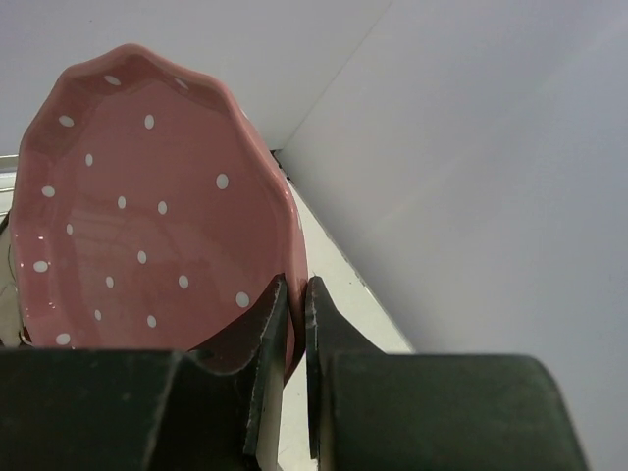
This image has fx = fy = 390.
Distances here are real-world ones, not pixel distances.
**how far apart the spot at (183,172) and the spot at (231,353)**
Best guess: 0.109m.

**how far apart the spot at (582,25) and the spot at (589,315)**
Best guess: 0.377m.

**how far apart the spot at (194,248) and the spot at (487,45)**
Best guess: 0.528m.

